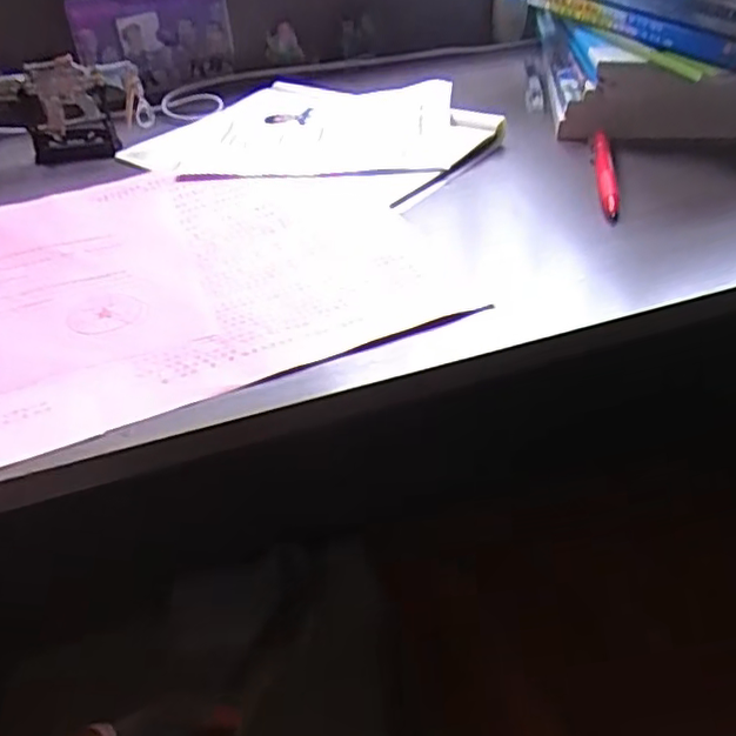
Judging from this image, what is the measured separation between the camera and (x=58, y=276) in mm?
440

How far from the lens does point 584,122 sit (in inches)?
21.17

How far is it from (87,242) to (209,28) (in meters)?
0.342

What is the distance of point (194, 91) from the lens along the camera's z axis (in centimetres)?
67.5

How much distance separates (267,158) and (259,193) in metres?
0.067

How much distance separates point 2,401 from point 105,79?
350 millimetres

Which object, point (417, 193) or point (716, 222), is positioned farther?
point (417, 193)

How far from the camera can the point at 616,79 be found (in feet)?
1.685

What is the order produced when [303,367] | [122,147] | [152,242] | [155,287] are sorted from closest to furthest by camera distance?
1. [303,367]
2. [155,287]
3. [152,242]
4. [122,147]

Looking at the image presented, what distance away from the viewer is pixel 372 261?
42.7 cm

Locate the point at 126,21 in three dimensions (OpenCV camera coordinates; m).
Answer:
(-0.222, -0.319, 0.655)

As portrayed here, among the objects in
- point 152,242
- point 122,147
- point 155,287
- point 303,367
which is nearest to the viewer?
point 303,367

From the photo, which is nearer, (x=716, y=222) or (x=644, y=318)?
(x=644, y=318)

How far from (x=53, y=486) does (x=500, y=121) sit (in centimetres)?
42.0

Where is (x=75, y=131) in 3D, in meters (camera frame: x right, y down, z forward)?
(-0.244, -0.198, 0.594)

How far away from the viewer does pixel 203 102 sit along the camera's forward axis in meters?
0.671

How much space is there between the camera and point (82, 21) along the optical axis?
664 mm

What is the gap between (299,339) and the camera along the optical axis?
37.1cm

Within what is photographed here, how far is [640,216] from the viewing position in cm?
45.5

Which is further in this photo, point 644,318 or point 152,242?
point 152,242

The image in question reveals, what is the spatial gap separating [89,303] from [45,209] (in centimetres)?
15.1

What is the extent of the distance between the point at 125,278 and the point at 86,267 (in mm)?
33

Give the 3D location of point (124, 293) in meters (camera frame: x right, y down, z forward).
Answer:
(-0.143, -0.044, 0.417)
